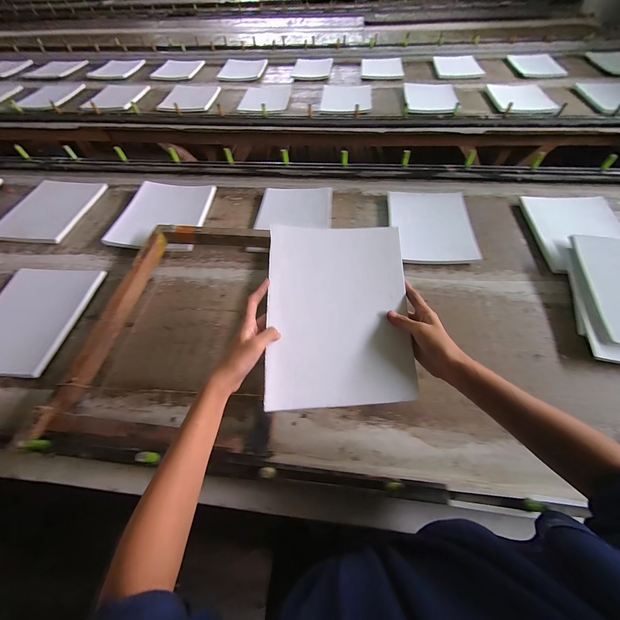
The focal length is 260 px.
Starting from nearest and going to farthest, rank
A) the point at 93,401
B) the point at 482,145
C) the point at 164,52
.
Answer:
1. the point at 93,401
2. the point at 482,145
3. the point at 164,52

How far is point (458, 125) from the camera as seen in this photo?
3.342ft

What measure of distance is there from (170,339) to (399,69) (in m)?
1.704

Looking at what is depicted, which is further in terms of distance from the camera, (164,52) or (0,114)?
(164,52)

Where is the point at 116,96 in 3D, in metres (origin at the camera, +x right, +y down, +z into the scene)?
(-0.940, -1.037, 1.269)

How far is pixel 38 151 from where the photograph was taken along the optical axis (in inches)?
61.38

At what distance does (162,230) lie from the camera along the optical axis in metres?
0.678

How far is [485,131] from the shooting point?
3.305ft

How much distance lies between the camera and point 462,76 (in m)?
1.292

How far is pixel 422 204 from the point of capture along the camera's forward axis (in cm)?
74.4

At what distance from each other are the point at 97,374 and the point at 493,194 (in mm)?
1107

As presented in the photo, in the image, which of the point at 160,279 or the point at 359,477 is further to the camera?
the point at 160,279

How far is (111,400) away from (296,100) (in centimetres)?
141.7

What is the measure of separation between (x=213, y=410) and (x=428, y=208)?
735 millimetres

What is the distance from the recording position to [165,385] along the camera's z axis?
0.517m

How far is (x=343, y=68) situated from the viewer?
4.628 feet

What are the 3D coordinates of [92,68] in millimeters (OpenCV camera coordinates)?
(-1258, -1396, 1511)

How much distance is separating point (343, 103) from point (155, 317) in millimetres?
1178

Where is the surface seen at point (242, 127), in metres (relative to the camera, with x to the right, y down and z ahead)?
(-0.288, -0.784, 1.122)

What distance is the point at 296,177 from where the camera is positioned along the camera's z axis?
0.859 m

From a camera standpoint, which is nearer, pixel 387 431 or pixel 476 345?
pixel 387 431

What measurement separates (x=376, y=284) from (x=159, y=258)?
22.88 inches

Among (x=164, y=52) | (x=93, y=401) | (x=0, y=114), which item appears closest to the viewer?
(x=93, y=401)
